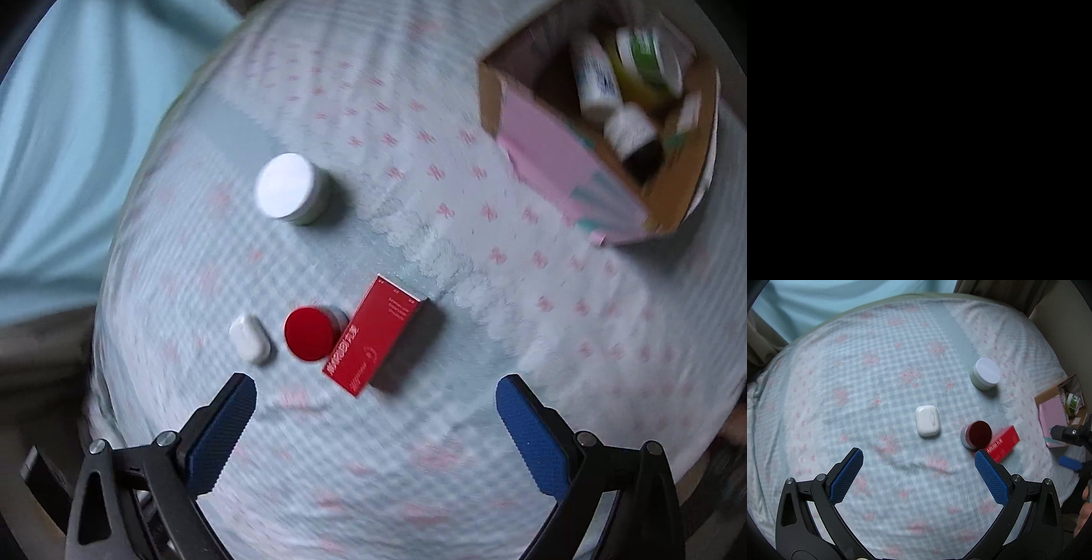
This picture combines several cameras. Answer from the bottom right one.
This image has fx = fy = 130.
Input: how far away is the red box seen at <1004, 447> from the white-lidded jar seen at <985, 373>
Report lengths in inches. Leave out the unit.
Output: 6.3
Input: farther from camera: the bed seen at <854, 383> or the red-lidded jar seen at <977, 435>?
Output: bed
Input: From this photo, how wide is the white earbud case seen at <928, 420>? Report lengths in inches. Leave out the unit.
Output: 1.8
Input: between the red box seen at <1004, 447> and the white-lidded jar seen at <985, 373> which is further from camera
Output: white-lidded jar
